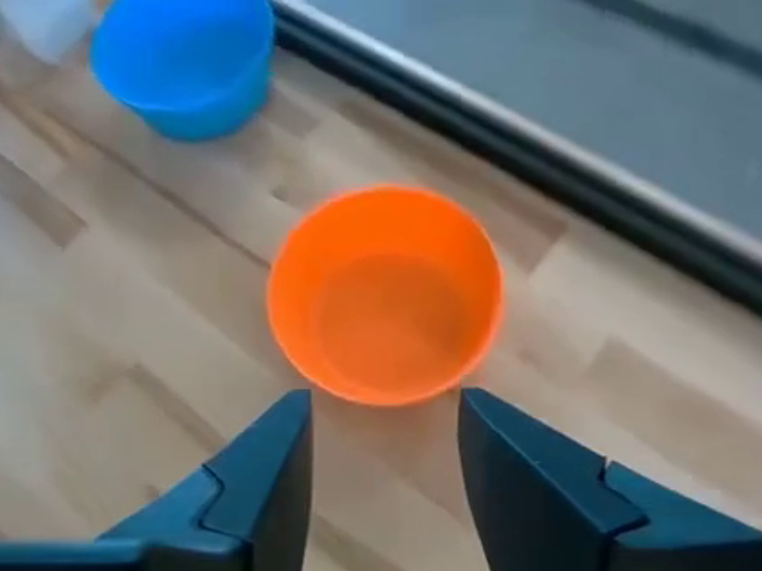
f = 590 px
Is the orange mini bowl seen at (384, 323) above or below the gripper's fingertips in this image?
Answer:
above
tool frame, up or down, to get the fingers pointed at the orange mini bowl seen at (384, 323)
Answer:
down
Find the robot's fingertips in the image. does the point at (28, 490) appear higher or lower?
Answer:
lower
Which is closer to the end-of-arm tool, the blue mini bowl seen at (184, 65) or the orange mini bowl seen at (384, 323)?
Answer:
orange mini bowl
